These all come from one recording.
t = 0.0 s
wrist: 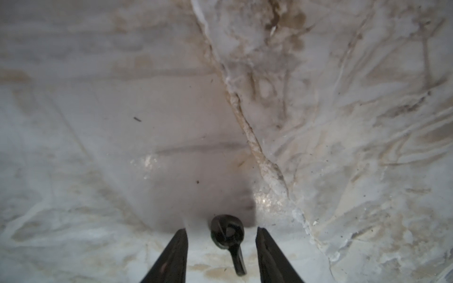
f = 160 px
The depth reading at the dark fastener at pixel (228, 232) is 9.5 cm.
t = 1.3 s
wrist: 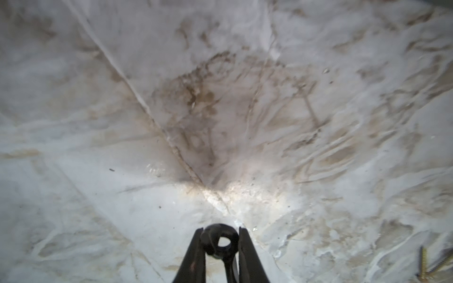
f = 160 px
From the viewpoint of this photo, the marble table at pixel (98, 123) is 11.0 cm away.
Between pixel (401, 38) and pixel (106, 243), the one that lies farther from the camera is pixel (106, 243).
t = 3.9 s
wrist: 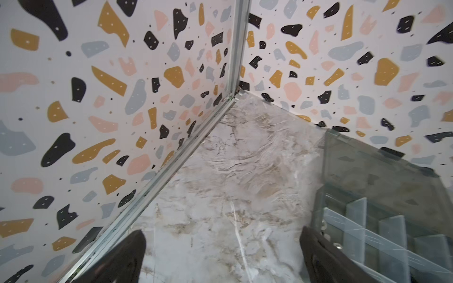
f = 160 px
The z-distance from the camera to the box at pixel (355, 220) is 33.3 cm.
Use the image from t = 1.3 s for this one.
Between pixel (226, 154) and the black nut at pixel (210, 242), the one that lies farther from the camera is pixel (226, 154).
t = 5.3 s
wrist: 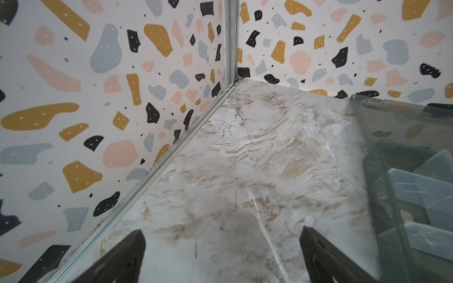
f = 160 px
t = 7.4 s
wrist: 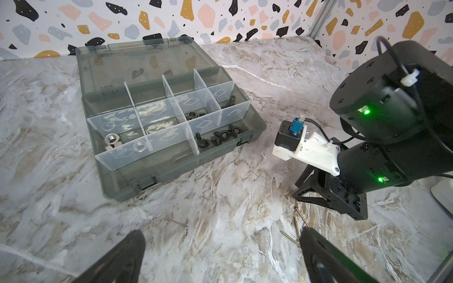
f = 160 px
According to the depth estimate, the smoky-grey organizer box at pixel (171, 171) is 25.3 cm from the camera.
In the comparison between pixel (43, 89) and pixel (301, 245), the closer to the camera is pixel (301, 245).
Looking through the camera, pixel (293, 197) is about 31.3 cm away.
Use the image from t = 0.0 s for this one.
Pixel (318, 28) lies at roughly 7.5 cm from the camera.
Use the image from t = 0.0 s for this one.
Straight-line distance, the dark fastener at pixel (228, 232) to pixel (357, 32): 11.9 cm.
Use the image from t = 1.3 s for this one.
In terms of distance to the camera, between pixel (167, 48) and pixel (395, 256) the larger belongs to pixel (395, 256).
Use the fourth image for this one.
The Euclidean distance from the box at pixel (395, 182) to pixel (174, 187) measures 33.3 cm.
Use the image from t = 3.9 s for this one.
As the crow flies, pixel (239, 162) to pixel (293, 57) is 31.1 cm.
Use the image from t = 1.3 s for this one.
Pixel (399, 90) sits 11.2 cm from the camera.
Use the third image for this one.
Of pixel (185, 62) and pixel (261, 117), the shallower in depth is pixel (185, 62).
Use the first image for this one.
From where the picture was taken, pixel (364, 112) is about 8.8 cm away.
